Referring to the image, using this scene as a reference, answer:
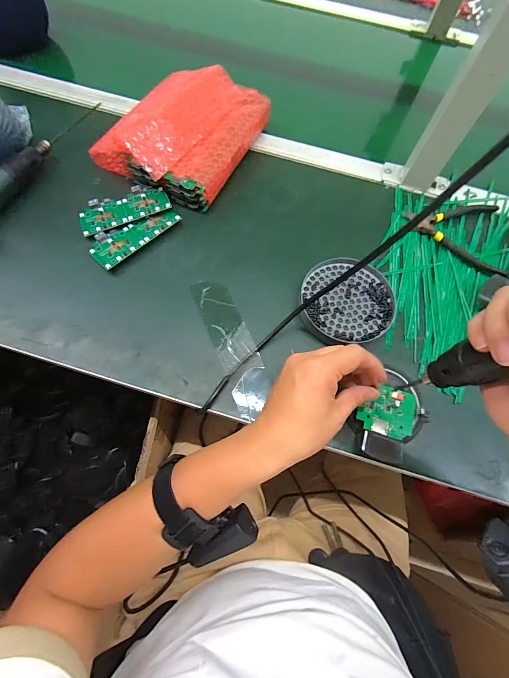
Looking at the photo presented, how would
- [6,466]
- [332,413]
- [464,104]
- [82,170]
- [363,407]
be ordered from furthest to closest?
1. [6,466]
2. [82,170]
3. [464,104]
4. [363,407]
5. [332,413]

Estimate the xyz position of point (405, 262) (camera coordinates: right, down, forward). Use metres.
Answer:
(0.205, -0.104, 0.423)

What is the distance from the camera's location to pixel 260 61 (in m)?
0.717

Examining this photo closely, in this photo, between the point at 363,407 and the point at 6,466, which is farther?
the point at 6,466

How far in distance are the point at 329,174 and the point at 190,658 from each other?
0.585 metres

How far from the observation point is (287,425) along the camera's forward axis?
262mm

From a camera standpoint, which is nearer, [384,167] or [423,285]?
[423,285]

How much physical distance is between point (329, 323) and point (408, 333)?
0.102 metres

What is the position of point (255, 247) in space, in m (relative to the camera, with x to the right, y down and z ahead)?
(0.001, -0.124, 0.423)

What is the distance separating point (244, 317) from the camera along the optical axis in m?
0.380

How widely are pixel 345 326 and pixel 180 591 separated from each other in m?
0.389

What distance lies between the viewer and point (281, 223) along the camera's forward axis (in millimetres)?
448

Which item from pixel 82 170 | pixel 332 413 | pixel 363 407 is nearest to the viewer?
pixel 332 413

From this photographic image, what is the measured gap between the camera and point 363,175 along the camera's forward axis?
1.580ft

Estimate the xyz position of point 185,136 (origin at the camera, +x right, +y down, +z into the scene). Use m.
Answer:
(-0.089, -0.264, 0.406)

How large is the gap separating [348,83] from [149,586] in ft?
3.473

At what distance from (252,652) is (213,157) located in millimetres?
526

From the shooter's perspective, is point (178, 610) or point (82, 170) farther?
point (82, 170)

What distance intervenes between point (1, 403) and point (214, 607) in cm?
65.6

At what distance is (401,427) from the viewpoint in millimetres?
329

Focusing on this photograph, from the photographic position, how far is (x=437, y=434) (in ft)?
1.121

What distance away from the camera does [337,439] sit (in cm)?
33.9

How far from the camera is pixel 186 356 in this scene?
0.360 m
